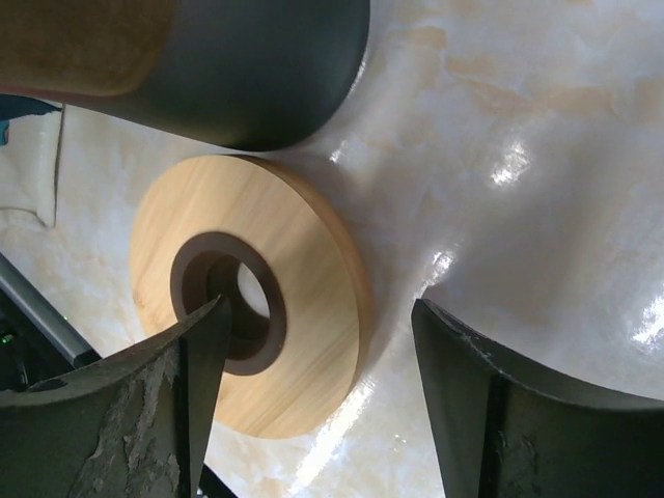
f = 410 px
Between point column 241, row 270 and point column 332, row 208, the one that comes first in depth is point column 332, row 208.
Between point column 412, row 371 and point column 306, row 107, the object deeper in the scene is point column 412, row 371.
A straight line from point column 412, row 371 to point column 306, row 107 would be 10.6cm long.
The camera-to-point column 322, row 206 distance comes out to 14.2cm.
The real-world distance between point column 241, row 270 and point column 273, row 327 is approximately 4.5cm.
